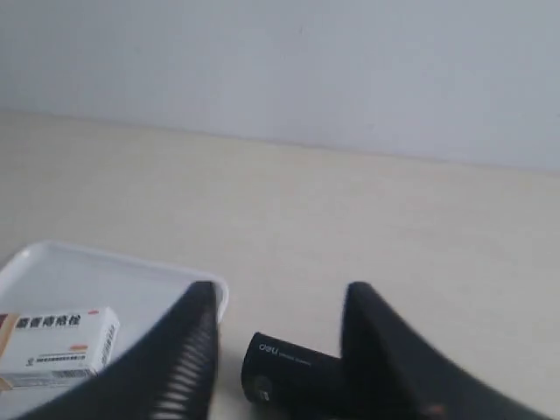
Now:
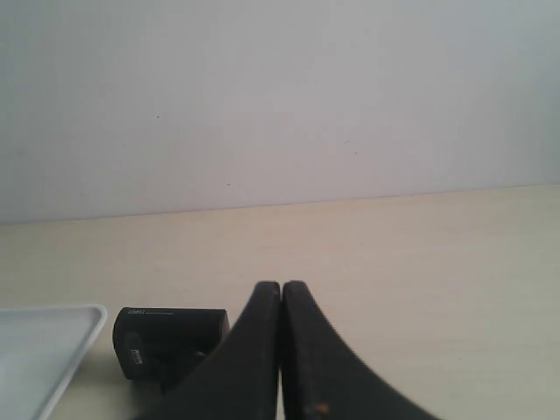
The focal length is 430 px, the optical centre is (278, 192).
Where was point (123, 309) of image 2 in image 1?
[255, 338]
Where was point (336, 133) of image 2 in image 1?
[536, 90]
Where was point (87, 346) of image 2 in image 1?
hidden
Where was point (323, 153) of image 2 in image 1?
[507, 112]
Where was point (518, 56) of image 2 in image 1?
out of view
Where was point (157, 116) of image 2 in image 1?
[298, 38]
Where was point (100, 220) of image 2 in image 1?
[219, 144]
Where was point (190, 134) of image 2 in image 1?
[334, 65]
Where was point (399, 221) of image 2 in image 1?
out of view
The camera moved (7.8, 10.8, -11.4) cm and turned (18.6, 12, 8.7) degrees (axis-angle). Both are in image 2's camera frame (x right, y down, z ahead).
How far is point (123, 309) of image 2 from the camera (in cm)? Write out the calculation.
In image 1: (255, 338)
Lens distortion: small
Without the rotation = (255, 338) rotated by (-18.6, -12, -8.7) degrees = (188, 539)
Disparity in y = 539 - 309 = 230 px
Pixels from centre = 539 - 192 = 347 px
Depth = (focal length * move down - pixels from centre * move ahead) / disparity = (430 * 10.8 - 347 * (-11.4)) / 230 = (4644 - (-3955.8)) / 230 = 8599.8 / 230 = 37.4 cm
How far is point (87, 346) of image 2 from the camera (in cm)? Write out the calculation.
In image 1: hidden, so can't triangulate
Depth ~ 42.7 cm
